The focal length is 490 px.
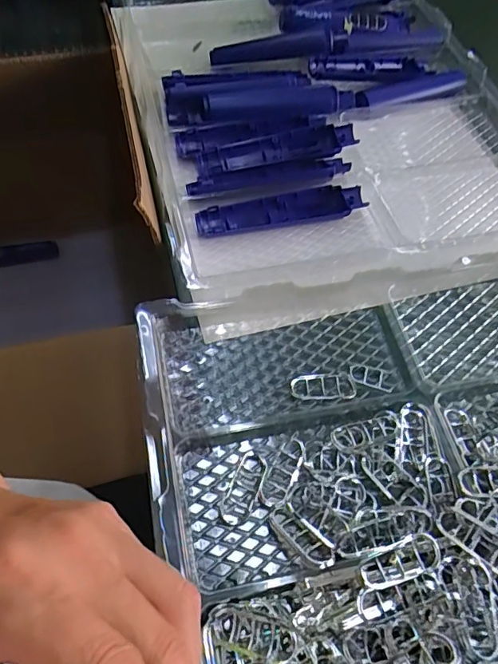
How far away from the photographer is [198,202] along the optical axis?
0.488 meters

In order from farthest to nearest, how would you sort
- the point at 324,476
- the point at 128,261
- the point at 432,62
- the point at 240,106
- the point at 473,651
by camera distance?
the point at 128,261, the point at 432,62, the point at 240,106, the point at 324,476, the point at 473,651

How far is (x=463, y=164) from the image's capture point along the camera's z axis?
559mm

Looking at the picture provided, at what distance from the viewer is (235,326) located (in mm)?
427

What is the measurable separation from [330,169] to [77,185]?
18.24 inches

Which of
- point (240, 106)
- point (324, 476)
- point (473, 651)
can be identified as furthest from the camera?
point (240, 106)

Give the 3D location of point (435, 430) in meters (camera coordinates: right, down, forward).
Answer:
(0.142, 0.075, 0.375)

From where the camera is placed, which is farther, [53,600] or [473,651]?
[473,651]

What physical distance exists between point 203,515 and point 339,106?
46.8cm

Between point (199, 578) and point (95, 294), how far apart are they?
2.058 ft

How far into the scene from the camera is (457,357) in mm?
429

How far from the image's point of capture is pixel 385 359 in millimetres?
420

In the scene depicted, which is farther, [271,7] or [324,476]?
[271,7]

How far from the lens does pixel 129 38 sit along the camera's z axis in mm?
647

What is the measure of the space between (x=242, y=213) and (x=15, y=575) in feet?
1.284

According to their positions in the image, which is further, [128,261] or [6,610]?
[128,261]

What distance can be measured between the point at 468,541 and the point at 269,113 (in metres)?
0.456

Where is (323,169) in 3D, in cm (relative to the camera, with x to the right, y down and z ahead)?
(7.8, -16.9, 51.3)

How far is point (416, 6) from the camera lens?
0.718m

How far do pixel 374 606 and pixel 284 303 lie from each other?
0.236 m

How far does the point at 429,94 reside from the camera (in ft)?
2.081

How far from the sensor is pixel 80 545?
0.580 feet

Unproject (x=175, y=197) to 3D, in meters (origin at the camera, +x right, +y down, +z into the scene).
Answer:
(-0.073, -0.135, 0.495)
